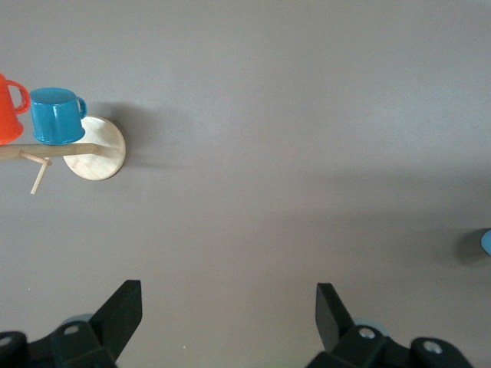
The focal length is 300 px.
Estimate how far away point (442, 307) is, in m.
0.64
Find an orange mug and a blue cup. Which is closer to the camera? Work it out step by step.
Orange mug: pixel (11, 126), depth ≈ 35.6 cm
Blue cup: pixel (58, 111), depth ≈ 44.9 cm
Compare the depths: 35.6 < 44.9
Answer: orange mug
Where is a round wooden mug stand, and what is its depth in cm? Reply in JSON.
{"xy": [96, 157], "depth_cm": 60.2}
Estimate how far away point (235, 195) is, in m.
0.62
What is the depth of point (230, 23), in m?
0.57
